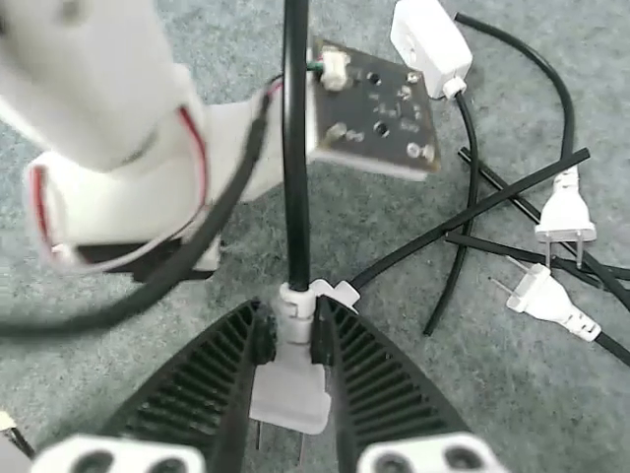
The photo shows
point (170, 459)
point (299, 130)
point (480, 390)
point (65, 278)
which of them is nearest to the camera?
point (170, 459)

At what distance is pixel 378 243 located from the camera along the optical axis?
0.24 m

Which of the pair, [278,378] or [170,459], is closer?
[170,459]

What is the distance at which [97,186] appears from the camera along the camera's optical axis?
135 mm

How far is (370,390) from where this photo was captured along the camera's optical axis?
9.5cm

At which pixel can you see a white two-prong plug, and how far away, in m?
(287, 389), 0.133 m

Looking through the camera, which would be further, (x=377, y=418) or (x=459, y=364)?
(x=459, y=364)

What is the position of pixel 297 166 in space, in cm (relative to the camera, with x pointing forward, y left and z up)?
(11.9, 0.3, 1.7)

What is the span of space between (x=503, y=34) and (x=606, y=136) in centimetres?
8.0

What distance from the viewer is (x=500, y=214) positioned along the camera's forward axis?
231mm

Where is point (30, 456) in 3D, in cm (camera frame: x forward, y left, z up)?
(20.9, 13.1, -10.6)

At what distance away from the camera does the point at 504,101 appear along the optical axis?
249 millimetres

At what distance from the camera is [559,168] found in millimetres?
224

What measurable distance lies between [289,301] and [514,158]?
0.17 meters

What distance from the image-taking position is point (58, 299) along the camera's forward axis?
24.1 centimetres

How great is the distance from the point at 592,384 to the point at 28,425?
0.27m

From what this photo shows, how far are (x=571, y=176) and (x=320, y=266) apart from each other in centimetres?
13.1

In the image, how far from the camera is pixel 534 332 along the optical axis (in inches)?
8.42
